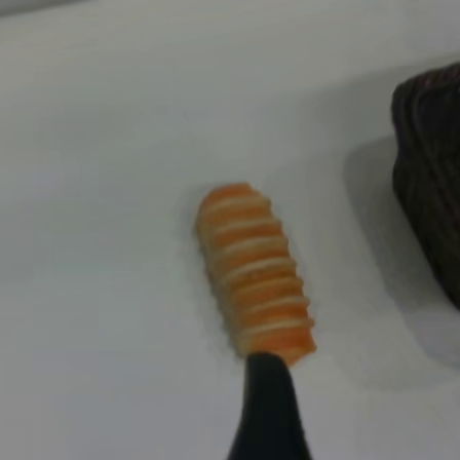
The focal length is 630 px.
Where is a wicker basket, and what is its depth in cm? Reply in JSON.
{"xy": [444, 107], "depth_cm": 49.3}
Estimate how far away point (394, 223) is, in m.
0.51
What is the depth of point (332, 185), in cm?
52.2
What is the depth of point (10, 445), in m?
0.45
